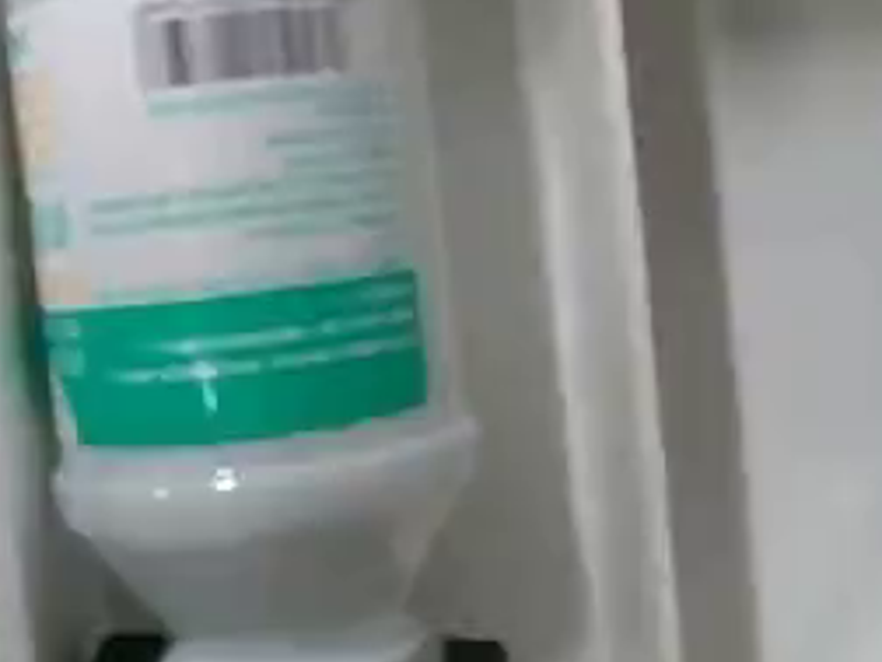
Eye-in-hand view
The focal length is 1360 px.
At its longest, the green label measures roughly thirty-six millimetres.
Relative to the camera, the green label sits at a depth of one hundred twenty-nine millimetres.
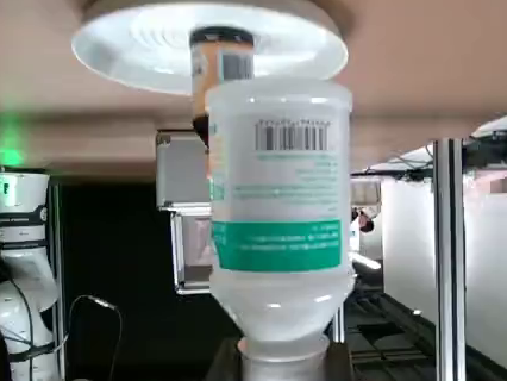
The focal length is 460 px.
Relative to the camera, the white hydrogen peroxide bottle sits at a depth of one hundred twenty-four millimetres.
